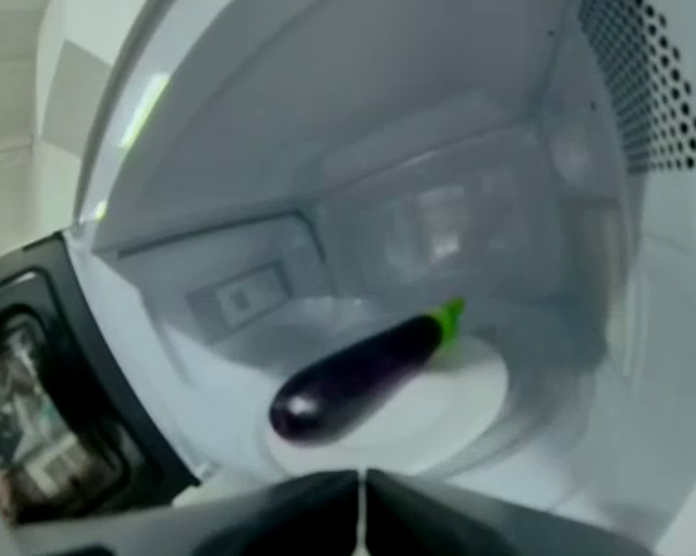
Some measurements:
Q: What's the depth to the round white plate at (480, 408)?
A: Relative to the camera, the round white plate at (480, 408) sits at a depth of 128 mm.
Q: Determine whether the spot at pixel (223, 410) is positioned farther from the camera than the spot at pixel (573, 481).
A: Yes
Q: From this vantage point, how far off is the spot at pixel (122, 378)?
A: The spot at pixel (122, 378) has a depth from the camera of 168 mm.
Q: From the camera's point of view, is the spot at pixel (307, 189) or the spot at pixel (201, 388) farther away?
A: Ranking the spot at pixel (201, 388) and the spot at pixel (307, 189) by depth, the farther comes out as the spot at pixel (307, 189).
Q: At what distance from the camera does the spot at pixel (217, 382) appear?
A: The range from the camera to the spot at pixel (217, 382) is 225 mm.
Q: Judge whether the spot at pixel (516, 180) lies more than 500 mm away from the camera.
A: No
